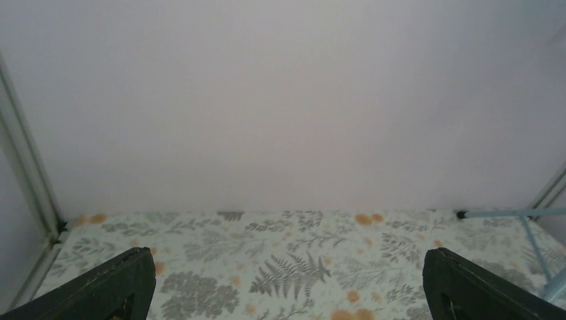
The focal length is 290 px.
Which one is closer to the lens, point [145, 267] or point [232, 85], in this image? Point [145, 267].
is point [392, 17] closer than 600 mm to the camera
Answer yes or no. Yes.
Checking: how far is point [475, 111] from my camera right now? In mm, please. 596 mm.
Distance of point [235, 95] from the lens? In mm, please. 493 mm.
